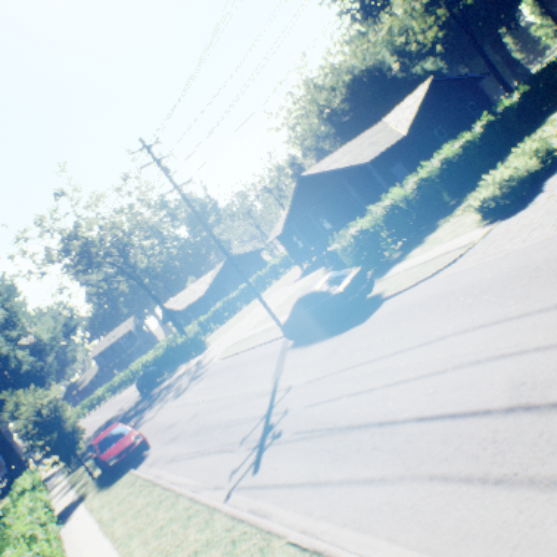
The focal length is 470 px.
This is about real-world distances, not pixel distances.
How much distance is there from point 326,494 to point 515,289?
5.79 metres

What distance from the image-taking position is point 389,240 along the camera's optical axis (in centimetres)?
2457

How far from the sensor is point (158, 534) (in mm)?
11096

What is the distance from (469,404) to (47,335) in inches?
2653

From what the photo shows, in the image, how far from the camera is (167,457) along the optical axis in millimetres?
17403

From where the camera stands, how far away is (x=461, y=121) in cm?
3533

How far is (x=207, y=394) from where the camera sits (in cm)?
2326

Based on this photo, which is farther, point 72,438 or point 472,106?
point 472,106

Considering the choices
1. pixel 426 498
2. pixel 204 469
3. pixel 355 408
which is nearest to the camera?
pixel 426 498

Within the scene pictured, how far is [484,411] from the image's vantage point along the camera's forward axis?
291 inches

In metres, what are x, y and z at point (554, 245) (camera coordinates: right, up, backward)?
(6.09, 0.79, -11.19)

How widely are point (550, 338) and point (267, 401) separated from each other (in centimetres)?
911

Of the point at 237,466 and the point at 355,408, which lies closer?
the point at 355,408

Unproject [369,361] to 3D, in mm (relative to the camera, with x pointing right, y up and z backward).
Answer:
(2202, -2047, -12374)

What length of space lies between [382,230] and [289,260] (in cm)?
4229

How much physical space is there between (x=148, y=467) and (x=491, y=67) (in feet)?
200

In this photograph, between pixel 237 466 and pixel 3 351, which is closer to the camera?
pixel 237 466

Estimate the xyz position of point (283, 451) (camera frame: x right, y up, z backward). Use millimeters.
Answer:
(45, -3820, -10927)

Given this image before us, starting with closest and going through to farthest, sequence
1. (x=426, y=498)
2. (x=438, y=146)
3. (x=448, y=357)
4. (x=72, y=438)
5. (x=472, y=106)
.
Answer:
(x=426, y=498) → (x=448, y=357) → (x=72, y=438) → (x=438, y=146) → (x=472, y=106)

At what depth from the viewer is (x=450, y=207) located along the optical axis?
24.8 meters

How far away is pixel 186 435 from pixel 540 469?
582 inches

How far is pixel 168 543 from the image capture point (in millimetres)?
10284

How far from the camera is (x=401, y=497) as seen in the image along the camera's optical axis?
272 inches
